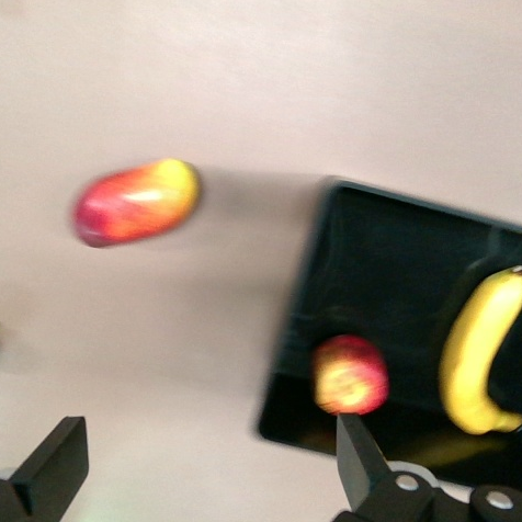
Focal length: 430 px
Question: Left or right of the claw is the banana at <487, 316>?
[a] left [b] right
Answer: b

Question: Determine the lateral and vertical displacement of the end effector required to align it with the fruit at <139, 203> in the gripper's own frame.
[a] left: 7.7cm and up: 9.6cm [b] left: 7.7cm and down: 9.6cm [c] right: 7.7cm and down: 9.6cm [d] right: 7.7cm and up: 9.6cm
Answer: a

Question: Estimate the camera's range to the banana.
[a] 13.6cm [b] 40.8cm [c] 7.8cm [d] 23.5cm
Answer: b

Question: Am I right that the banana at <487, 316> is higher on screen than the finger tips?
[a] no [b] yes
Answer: b

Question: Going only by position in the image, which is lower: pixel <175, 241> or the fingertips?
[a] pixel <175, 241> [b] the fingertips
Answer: b

